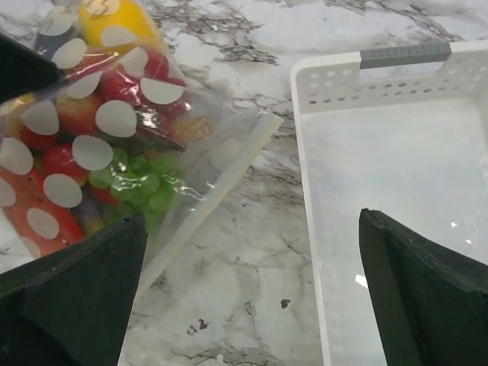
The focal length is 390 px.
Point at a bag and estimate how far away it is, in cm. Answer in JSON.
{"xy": [98, 149], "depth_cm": 28.3}
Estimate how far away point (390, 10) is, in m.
0.453
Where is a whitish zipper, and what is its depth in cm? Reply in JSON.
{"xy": [216, 198], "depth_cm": 28.4}
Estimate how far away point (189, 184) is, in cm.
30.7
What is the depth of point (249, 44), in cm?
44.9
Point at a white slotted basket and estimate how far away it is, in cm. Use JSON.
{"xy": [403, 56], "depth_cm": 33.8}
